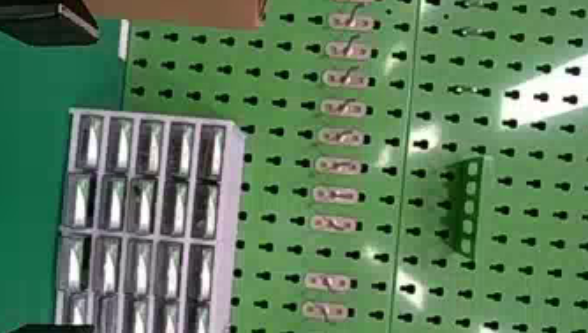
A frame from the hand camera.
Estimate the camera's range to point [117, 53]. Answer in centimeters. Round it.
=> about 74 cm
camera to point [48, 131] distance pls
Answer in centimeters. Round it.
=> about 53 cm
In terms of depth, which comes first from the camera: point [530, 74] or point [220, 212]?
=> point [220, 212]
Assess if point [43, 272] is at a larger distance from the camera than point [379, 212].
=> no
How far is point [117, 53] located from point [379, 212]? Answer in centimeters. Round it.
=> about 60 cm
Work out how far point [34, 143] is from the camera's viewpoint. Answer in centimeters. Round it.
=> about 50 cm
